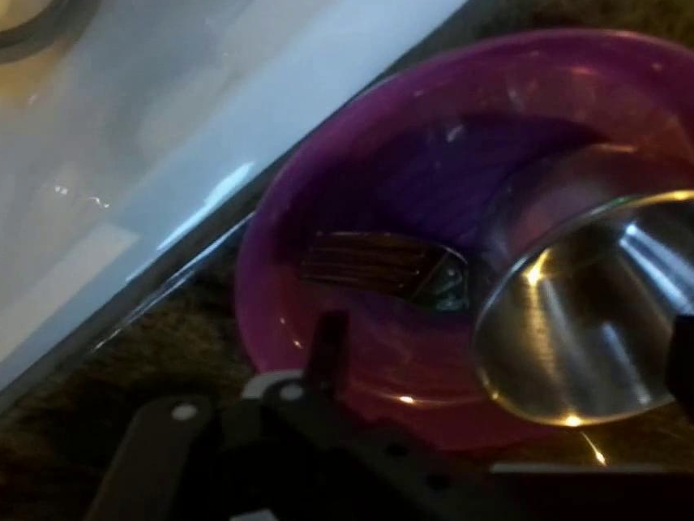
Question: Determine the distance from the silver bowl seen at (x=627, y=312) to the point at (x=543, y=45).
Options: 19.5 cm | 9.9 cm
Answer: 9.9 cm

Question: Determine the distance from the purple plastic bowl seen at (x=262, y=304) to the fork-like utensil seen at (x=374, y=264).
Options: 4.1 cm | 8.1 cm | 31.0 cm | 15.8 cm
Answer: 4.1 cm

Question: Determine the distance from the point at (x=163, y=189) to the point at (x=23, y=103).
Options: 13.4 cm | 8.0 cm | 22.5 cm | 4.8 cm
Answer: 22.5 cm

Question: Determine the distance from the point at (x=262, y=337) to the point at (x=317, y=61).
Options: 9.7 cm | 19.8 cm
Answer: 9.7 cm

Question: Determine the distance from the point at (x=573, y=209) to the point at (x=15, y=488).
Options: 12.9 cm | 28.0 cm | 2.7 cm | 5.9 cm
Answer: 28.0 cm

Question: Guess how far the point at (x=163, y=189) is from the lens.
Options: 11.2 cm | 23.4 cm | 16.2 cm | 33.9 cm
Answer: 23.4 cm

